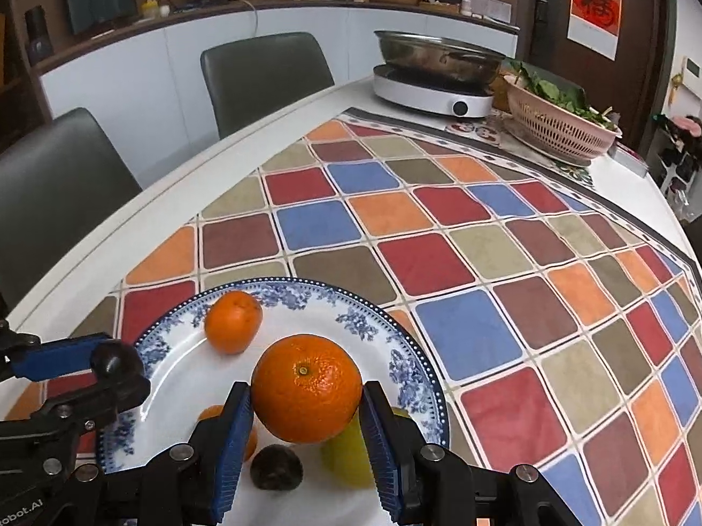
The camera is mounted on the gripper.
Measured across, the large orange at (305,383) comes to 3.8 cm.
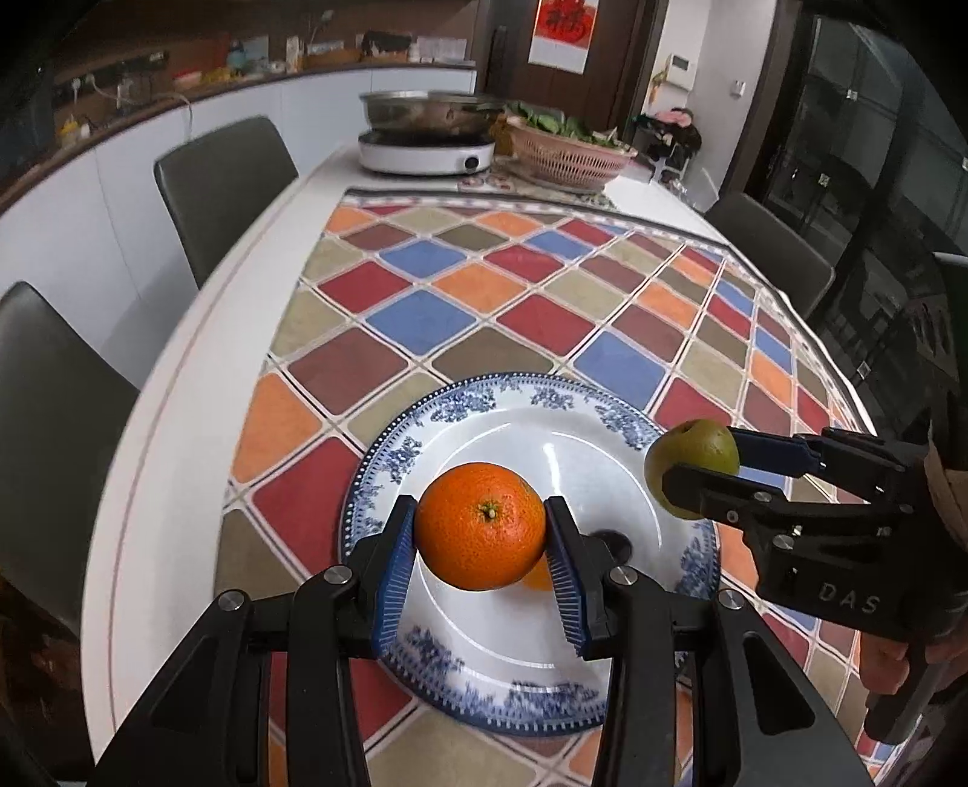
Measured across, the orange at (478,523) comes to 3.7 cm.
